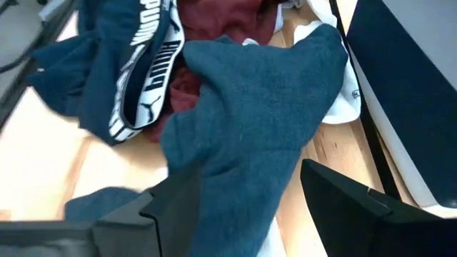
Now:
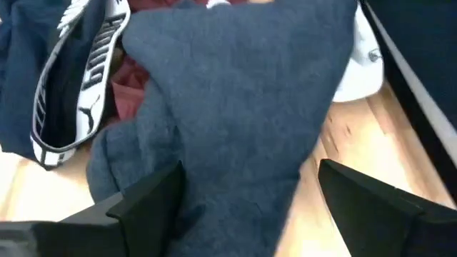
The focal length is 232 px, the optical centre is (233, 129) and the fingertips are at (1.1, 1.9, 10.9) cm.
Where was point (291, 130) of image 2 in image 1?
[299, 124]
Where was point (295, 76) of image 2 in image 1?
[303, 96]
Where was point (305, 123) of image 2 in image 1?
[308, 121]
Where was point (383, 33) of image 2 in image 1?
[364, 80]
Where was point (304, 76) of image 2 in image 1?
[309, 96]
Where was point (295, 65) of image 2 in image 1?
[303, 89]
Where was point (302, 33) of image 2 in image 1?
[309, 70]
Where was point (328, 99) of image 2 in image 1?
[323, 112]
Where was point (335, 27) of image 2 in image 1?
[332, 70]
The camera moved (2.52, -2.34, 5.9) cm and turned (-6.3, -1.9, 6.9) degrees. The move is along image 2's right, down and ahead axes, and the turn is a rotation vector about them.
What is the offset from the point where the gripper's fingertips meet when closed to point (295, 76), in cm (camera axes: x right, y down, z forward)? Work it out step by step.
Same point in image 1: (303, 96)
Lens distortion: small, but the parallax is too slight for a reliable depth
Estimated depth ≈ 11.9 cm
Right of the camera = (x - centre x) · depth / focal length = (295 - 233) · 11.9 / 232 = 3.2 cm
Down from the camera = (y - centre y) · depth / focal length = (76 - 129) · 11.9 / 232 = -2.7 cm
From the fingertips = (right, down, depth) - fingertips = (3.2, -2.7, 11.9) - (1.1, 1.9, 10.9) = (2.1, -4.6, 1.0) cm
Would the fingertips close on that exact spot? no
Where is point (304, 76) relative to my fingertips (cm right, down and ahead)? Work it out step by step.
Same point in image 1: (309, 96)
Lens distortion: small, but the parallax is too slight for a reliable depth
Estimated depth ≈ 11.9 cm
Right of the camera = (x - centre x) · depth / focal length = (304 - 233) · 11.9 / 232 = 3.6 cm
Down from the camera = (y - centre y) · depth / focal length = (76 - 129) · 11.9 / 232 = -2.7 cm
From the fingertips = (right, down, depth) - fingertips = (3.6, -2.7, 11.9) - (1.1, 1.9, 10.9) = (2.5, -4.6, 1.0) cm
Would the fingertips close on that exact spot? no
